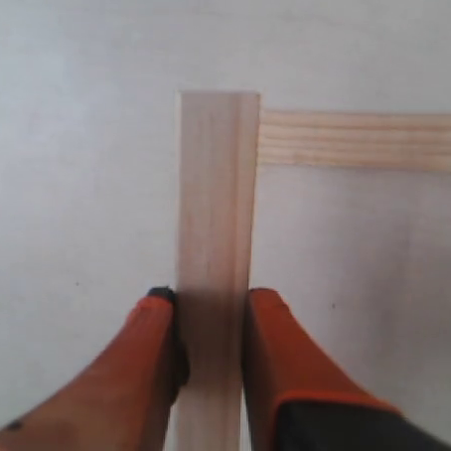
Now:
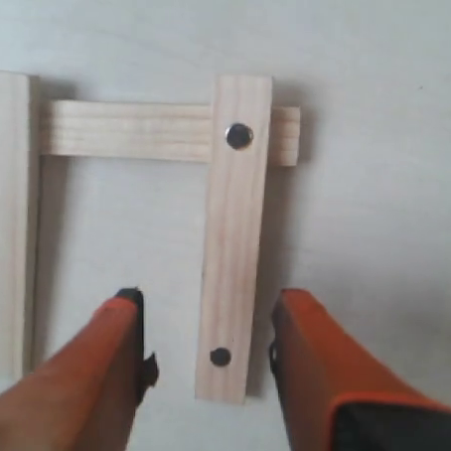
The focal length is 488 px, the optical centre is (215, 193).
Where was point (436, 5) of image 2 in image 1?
out of view
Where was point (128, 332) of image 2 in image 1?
on the gripper
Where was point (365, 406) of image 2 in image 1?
on the gripper
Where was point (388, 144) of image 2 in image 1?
out of view
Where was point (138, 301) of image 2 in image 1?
on the gripper
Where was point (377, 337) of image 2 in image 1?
out of view
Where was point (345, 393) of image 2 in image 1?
on the gripper
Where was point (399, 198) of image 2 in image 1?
out of view
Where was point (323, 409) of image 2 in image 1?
on the gripper
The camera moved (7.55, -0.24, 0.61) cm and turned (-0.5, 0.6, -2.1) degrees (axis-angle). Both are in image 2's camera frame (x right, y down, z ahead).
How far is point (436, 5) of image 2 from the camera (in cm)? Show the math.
In image 1: out of view, so can't triangulate
Estimated depth ≈ 14.5 cm
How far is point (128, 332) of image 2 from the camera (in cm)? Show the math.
In image 1: it moves with the camera, so can't triangulate
Estimated depth ≈ 9.6 cm
